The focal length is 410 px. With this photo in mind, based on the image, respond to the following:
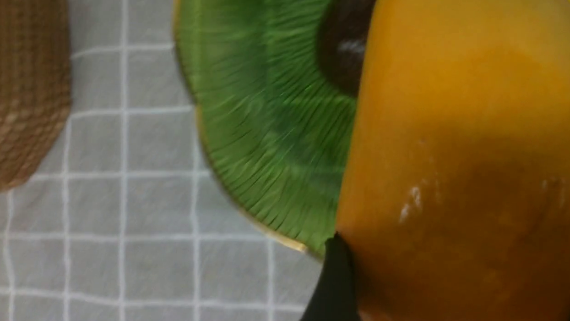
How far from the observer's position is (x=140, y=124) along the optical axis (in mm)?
269

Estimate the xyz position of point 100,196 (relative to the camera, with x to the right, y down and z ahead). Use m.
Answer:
(-0.121, 0.023, 0.275)

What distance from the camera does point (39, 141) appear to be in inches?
10.90

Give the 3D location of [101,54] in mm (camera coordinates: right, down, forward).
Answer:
(-120, -69, 277)

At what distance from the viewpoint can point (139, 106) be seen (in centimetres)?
26.9

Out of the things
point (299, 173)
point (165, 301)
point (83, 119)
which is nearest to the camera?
point (299, 173)

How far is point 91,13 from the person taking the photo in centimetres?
28.1

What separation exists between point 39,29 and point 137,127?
83 millimetres

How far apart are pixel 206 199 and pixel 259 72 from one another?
0.272ft

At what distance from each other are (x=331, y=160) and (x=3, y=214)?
0.782 ft

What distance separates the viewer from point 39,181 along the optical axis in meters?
0.290

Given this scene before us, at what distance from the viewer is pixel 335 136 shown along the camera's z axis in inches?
9.13

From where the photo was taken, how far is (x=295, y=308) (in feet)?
0.778

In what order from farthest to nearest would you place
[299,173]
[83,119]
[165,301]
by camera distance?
[83,119], [165,301], [299,173]

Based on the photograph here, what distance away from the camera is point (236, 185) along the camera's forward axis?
0.699ft

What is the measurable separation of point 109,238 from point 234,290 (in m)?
0.092

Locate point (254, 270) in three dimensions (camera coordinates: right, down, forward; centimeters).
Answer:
(-1.8, 6.5, 24.4)

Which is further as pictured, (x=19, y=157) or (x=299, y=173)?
(x=19, y=157)

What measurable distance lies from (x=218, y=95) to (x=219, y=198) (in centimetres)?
6.2

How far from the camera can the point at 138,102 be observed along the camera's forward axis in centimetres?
27.0

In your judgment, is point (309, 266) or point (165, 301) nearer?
point (309, 266)

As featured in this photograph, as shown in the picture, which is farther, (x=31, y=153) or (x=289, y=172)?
(x=31, y=153)

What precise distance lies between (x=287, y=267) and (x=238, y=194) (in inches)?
2.33
